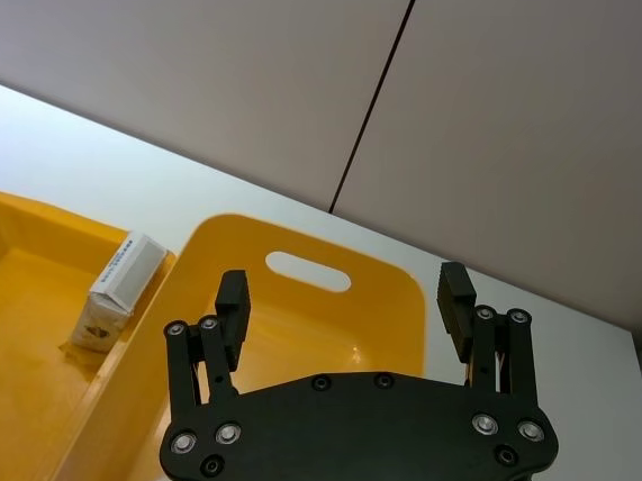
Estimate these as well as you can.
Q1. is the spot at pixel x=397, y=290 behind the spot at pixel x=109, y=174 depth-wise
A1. no

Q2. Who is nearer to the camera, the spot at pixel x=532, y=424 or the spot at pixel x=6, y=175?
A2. the spot at pixel x=532, y=424

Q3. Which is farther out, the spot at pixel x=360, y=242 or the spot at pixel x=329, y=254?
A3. the spot at pixel x=360, y=242

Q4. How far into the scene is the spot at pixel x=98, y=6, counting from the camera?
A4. approximately 415mm

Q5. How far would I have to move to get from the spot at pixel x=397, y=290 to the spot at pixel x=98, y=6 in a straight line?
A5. approximately 386mm

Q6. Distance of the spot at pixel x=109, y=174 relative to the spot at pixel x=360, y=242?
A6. approximately 294mm

